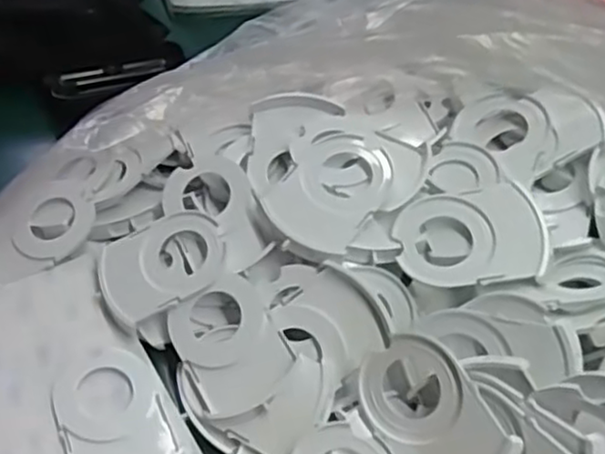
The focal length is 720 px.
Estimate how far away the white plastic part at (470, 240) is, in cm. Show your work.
Edges: (396, 258), (547, 231)
Physical size ≈ 8.3 cm
Size in the image = √((547 - 396)² + (258 - 231)²) = 153 px
Depth = focal length × physical size / size in the image = 720 × 8.3 / 153 = 39.1 cm
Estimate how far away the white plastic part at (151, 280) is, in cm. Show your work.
Edges: (103, 296), (218, 232)
Physical size ≈ 7.8 cm
Size in the image = √((218 - 103)² + (296 - 232)²) = 132 px
Depth = focal length × physical size / size in the image = 720 × 7.8 / 132 = 42.5 cm
